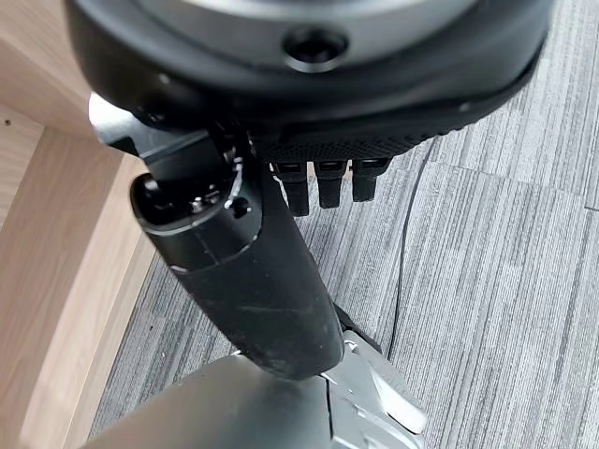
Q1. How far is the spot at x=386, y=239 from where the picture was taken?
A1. 56.1 cm or so.

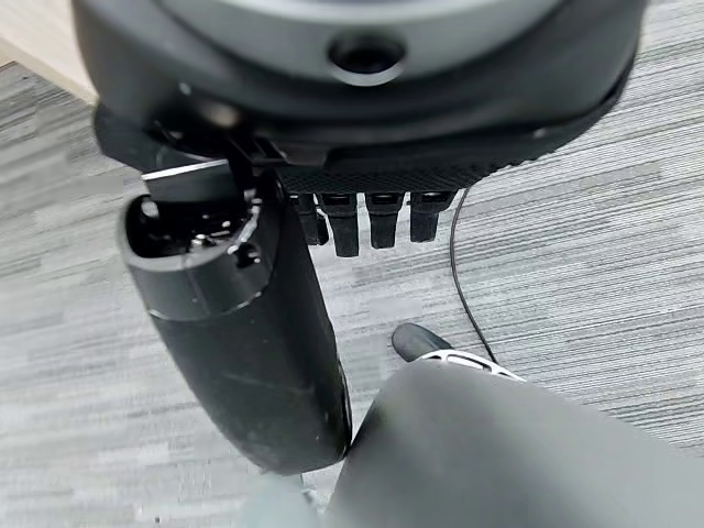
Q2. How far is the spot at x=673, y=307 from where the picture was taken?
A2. 54.8 cm or so.

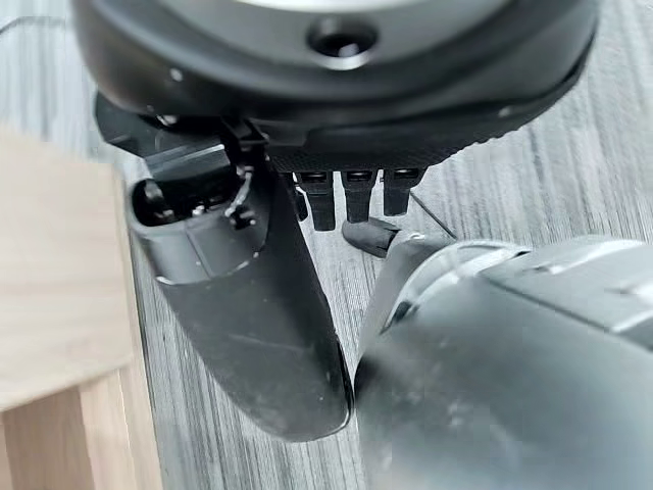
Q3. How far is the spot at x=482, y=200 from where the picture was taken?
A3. 55.6 cm or so.

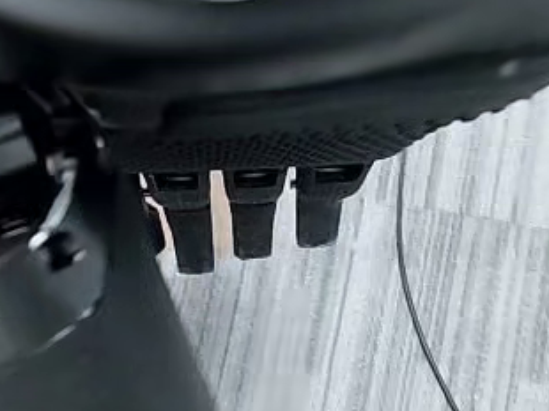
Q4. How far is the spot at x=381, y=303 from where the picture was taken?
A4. 58.5 cm or so.

